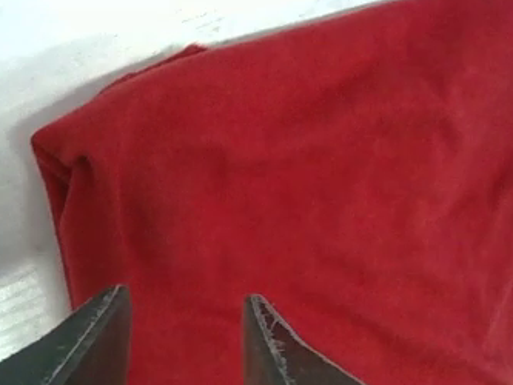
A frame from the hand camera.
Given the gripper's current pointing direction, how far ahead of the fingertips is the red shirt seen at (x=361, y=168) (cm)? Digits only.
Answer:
9.0
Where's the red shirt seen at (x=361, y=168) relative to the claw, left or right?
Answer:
right
